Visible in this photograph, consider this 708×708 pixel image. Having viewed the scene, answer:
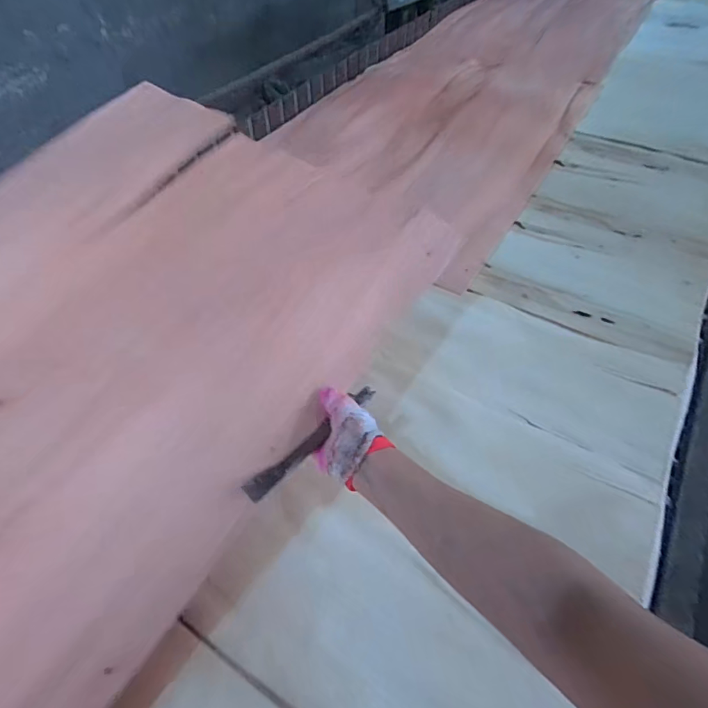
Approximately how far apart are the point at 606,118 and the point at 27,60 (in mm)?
2389

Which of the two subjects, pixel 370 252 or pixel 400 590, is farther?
pixel 370 252

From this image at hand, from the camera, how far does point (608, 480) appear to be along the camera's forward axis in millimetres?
714

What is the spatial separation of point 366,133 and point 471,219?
57.6cm

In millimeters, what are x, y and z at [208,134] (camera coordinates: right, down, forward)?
(-289, -435, 897)

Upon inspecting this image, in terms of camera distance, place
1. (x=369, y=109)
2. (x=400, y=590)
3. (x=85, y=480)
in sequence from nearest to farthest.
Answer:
(x=85, y=480) < (x=400, y=590) < (x=369, y=109)

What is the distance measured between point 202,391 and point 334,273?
260 mm

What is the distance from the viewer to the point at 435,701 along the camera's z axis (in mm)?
559

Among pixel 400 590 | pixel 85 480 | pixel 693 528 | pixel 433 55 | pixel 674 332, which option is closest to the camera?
pixel 85 480

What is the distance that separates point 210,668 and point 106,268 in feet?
1.96

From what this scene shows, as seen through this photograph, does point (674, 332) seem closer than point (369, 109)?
Yes

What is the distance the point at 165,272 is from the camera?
0.72 m

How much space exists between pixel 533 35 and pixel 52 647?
2.66 meters

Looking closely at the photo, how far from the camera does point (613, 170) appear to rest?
1286 millimetres

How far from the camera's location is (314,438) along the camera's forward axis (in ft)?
1.94

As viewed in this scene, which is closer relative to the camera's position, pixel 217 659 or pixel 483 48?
pixel 217 659

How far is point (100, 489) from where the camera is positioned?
54.7 centimetres

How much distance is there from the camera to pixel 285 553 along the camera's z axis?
66.1 centimetres

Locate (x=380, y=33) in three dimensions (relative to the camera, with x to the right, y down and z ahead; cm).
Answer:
(10.7, -128.4, 181.2)

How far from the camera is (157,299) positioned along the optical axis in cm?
69.3

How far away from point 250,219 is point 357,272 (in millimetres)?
228

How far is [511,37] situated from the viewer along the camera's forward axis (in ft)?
6.78

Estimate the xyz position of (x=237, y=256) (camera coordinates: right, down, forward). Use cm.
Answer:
(-18.7, -15.7, 72.8)
